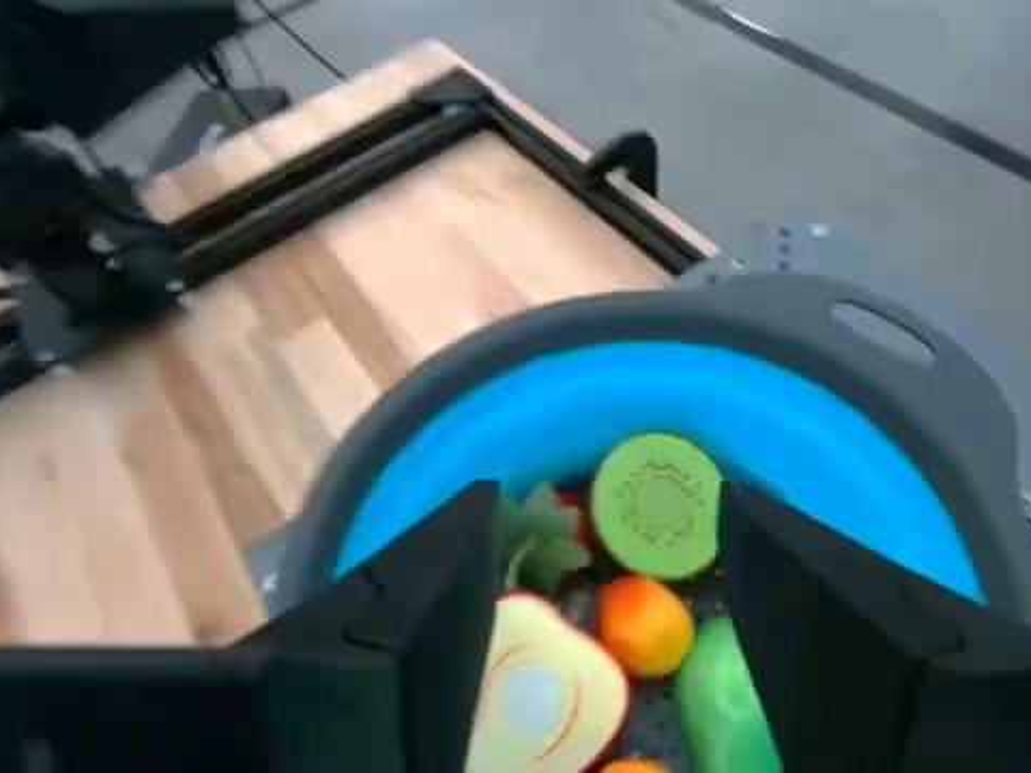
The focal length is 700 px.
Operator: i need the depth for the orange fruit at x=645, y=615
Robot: ~22.7 centimetres
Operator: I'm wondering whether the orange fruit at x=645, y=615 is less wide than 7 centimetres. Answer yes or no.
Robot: Yes
